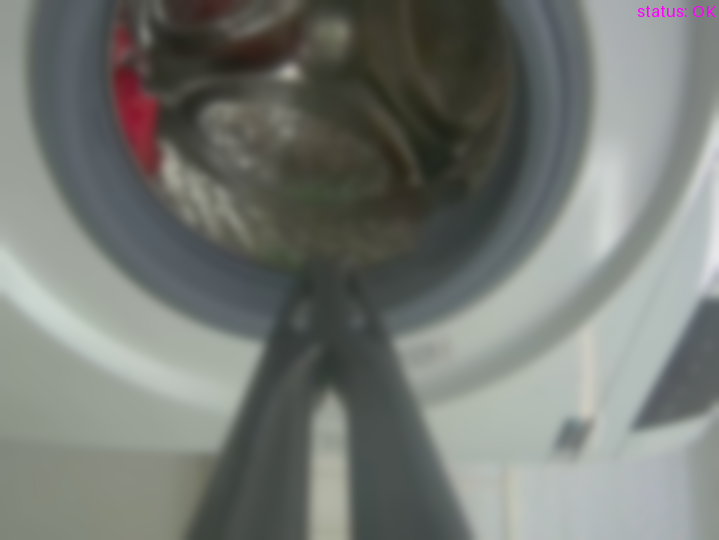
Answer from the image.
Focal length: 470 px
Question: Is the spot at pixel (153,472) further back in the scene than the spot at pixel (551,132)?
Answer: Yes

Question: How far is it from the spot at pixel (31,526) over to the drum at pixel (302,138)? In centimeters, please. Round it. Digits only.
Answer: 76

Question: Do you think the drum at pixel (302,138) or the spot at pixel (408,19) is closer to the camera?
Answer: spot at pixel (408,19)

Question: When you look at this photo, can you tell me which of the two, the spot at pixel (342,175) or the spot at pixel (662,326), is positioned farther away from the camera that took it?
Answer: spot at pixel (342,175)

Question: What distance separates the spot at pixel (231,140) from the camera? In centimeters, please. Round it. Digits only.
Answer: 70

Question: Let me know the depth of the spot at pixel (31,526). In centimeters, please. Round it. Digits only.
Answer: 76

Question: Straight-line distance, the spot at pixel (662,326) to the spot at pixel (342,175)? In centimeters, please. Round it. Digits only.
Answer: 49

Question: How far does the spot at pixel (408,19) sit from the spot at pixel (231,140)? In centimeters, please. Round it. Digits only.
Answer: 30

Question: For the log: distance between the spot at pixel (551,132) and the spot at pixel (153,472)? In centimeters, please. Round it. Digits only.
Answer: 128

